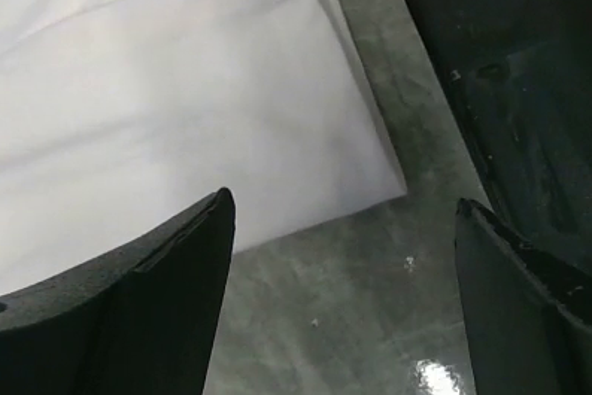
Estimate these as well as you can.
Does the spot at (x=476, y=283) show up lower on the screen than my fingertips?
Yes.
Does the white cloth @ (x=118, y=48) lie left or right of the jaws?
Left, I think.
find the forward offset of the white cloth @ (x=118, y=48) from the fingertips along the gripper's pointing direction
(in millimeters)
About 110 mm along the axis.
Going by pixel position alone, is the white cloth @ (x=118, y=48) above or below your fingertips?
In the photo, the white cloth @ (x=118, y=48) is above the fingertips.
